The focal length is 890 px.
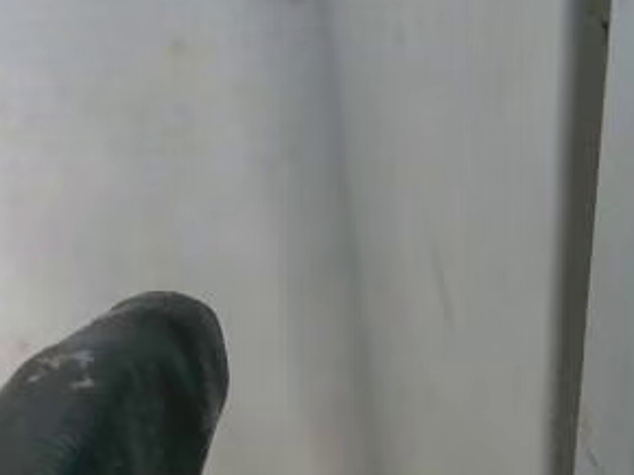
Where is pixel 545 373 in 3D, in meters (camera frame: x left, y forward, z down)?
(-0.036, 0.138, 0.022)

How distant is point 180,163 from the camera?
655 millimetres

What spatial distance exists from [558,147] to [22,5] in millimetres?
535

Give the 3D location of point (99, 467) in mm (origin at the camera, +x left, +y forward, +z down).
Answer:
(16, 70, 17)

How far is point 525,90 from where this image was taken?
0.427ft

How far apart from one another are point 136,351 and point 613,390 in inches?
2.52

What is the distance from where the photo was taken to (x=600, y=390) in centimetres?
11.8

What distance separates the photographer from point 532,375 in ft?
0.484

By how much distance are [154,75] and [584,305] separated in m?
0.534

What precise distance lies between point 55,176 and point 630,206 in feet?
1.961

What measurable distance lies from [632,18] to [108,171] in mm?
592

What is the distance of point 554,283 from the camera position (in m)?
0.128

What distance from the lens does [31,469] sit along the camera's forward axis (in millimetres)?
66

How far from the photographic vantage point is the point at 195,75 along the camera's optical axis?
2.039 ft

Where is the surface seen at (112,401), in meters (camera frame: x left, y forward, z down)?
(0.016, 0.075, 0.013)

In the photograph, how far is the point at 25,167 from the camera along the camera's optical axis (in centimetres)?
65.1

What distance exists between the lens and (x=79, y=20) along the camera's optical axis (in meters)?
0.598
